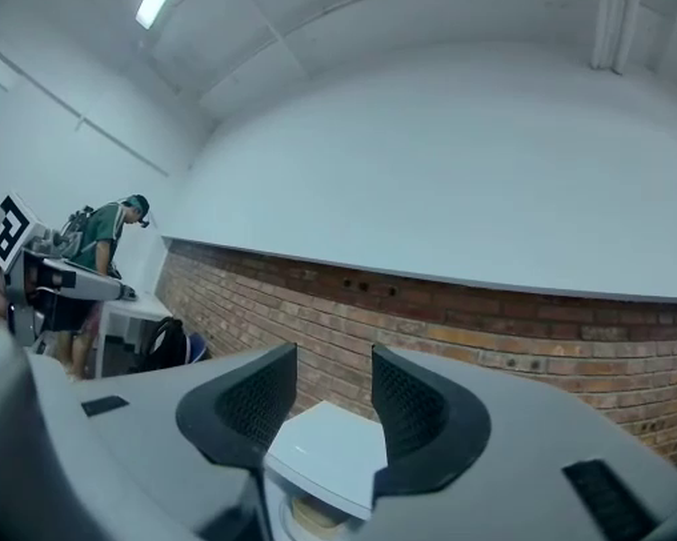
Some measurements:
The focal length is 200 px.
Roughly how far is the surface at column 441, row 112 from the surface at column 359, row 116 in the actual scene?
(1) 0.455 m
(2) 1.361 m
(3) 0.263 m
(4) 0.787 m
(1) 0.455 m
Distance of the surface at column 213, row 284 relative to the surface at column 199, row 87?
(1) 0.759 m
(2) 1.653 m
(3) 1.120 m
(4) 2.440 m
(4) 2.440 m
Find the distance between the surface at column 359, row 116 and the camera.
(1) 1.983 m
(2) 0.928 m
(2) 0.928 m
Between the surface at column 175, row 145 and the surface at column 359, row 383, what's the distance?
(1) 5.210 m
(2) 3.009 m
(2) 3.009 m
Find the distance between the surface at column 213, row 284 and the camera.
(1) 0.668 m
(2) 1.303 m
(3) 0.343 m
(2) 1.303 m
